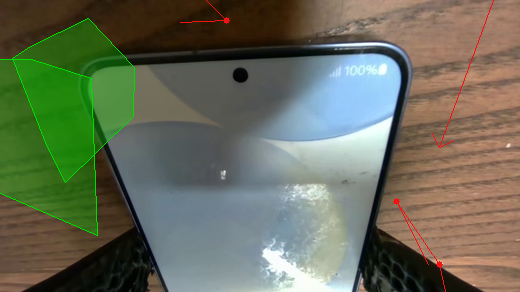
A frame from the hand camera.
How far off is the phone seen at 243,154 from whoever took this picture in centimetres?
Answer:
around 7.2 centimeters
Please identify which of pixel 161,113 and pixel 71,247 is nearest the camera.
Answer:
pixel 161,113
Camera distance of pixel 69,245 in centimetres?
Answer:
around 10.0 centimeters
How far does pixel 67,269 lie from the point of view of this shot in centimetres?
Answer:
around 6.3 centimeters
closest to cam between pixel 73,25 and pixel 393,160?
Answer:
pixel 73,25
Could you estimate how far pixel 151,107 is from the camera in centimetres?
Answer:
around 6.7 centimeters
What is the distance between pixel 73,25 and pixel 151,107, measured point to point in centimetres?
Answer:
around 2.5 centimeters
